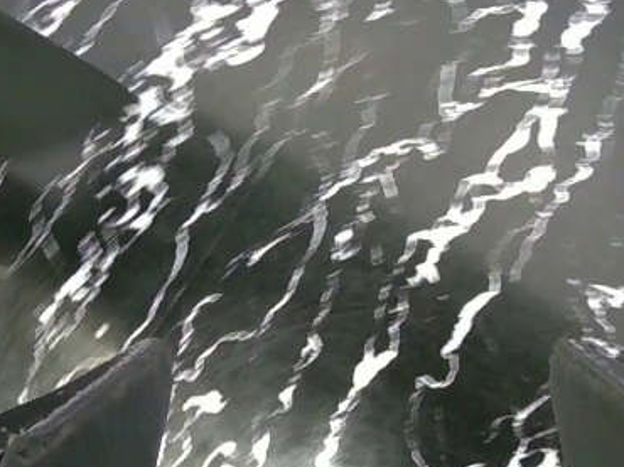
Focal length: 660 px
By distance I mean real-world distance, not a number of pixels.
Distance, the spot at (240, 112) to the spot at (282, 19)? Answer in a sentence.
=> Taking depth into account, the spot at (240, 112) and the spot at (282, 19) are 7.5 cm apart.
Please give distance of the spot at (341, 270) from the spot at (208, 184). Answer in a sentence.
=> Measured in 3D, the distance from the spot at (341, 270) to the spot at (208, 184) is 10.5 cm.
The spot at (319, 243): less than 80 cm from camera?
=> yes
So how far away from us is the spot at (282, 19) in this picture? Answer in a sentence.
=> The picture puts the spot at (282, 19) at a depth of 47.0 cm.
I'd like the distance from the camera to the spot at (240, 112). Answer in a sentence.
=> The distance from the camera to the spot at (240, 112) comes out to 45.3 cm.
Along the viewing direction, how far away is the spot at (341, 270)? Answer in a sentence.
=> Along the camera's viewing axis, the spot at (341, 270) is 41.6 cm out.
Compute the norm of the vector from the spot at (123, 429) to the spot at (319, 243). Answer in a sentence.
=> Measured in 3D, the distance from the spot at (123, 429) to the spot at (319, 243) is 30.4 cm.
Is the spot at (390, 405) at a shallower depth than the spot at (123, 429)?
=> no
